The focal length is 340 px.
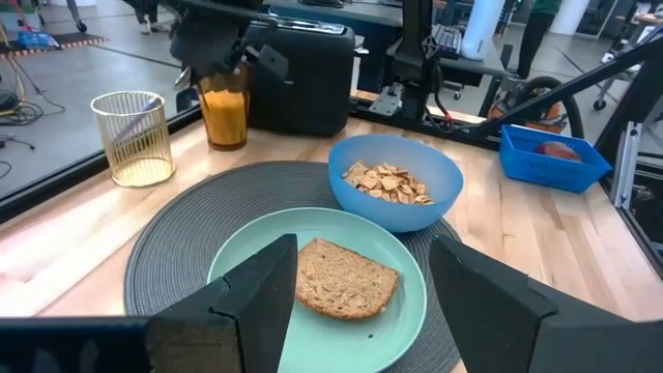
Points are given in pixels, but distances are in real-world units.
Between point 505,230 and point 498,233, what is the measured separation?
0.01 metres

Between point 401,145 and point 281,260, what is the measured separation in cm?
44.6

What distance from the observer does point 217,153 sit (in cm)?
53.5

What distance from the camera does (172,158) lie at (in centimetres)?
50.9

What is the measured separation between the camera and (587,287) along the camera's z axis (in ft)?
1.25

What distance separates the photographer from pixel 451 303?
91mm

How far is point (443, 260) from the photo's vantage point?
0.310 feet

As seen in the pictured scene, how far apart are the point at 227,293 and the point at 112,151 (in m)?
0.44

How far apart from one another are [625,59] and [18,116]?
3291 millimetres

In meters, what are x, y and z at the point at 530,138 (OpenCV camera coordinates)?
(0.376, -0.099, 0.637)

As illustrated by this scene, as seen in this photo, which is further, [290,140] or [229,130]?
[290,140]

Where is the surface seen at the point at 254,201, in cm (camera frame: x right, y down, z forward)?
(-10.5, 1.5, 44.1)

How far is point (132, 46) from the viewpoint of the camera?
406.0 centimetres

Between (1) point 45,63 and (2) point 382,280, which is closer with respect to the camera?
(2) point 382,280

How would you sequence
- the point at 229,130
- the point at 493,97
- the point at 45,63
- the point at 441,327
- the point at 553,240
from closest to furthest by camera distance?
the point at 441,327, the point at 553,240, the point at 229,130, the point at 493,97, the point at 45,63

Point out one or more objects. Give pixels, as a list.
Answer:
- clear ribbed holder (133, 137)
- amber glass (225, 112)

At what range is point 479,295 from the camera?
0.08 metres

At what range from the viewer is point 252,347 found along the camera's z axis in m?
0.07
